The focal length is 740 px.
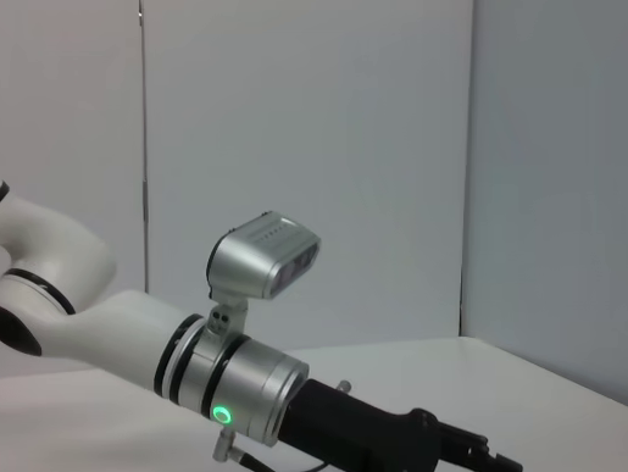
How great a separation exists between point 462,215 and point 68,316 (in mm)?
590

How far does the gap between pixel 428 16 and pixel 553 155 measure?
23.4cm

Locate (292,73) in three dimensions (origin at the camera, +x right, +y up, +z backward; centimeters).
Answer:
(-2.5, 18.5, -84.2)

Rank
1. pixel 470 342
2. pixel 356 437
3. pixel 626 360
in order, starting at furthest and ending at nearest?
pixel 470 342, pixel 626 360, pixel 356 437

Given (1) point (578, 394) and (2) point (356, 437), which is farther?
(1) point (578, 394)

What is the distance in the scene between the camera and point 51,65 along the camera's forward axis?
29.94 inches

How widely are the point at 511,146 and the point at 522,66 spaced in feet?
0.30

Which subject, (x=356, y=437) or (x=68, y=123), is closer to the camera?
(x=356, y=437)

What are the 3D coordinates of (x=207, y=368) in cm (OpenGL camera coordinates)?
(-6.4, -8.1, -45.5)

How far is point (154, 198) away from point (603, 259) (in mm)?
478

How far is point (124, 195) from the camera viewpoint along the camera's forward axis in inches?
31.67

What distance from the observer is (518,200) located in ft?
2.81

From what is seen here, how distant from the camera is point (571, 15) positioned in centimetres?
76.3

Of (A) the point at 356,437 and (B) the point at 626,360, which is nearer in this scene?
(A) the point at 356,437

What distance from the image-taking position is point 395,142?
0.90m

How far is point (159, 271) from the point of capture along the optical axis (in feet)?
2.72

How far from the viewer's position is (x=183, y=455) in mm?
588

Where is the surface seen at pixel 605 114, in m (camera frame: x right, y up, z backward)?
(0.292, 0.122, -0.729)

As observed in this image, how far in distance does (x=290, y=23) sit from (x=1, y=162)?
339 millimetres

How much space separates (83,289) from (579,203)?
515mm

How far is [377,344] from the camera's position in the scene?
0.92 m

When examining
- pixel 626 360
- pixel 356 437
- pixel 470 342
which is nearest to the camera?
pixel 356 437

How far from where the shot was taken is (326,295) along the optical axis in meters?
0.90
